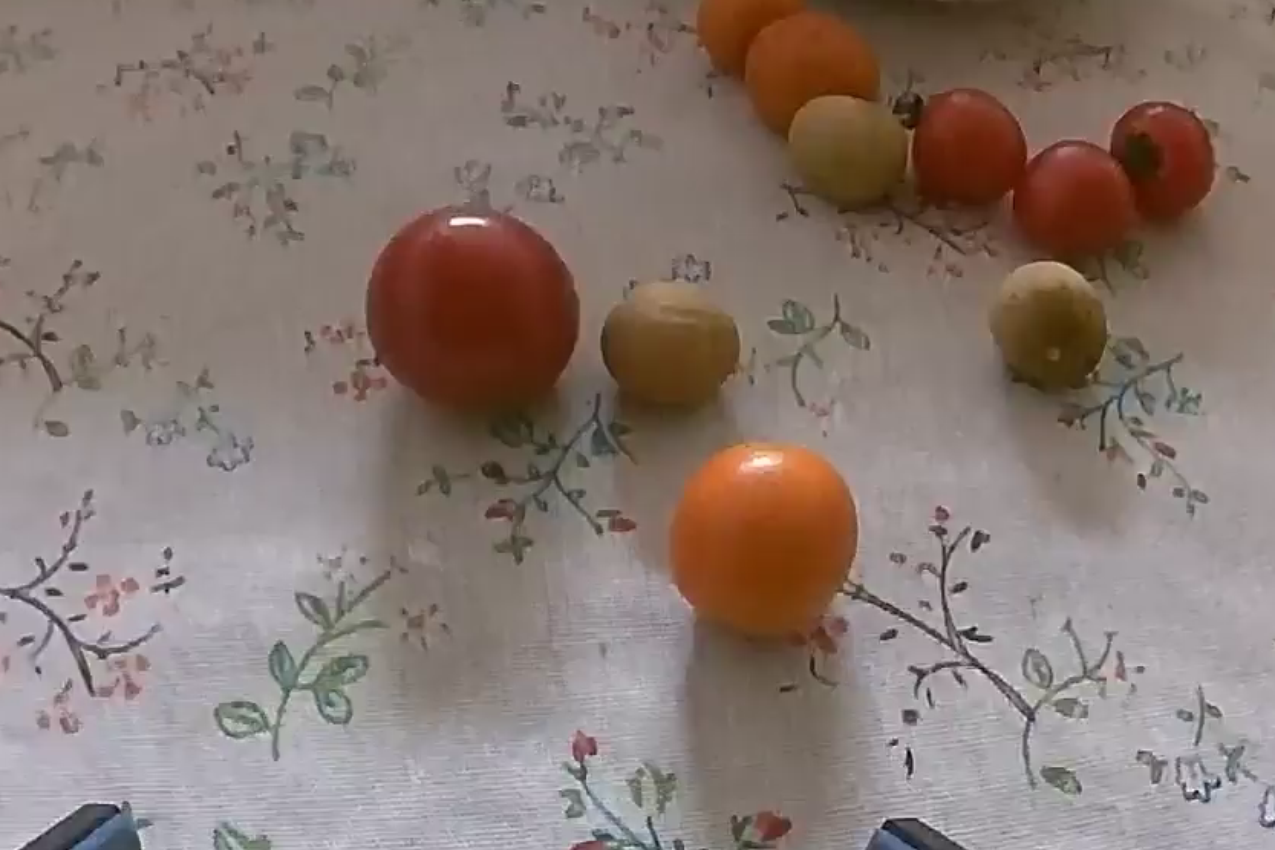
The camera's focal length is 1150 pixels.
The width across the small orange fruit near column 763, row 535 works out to three centimetres.
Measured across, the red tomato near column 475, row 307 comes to four centimetres.
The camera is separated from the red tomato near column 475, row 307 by twenty-one centimetres.
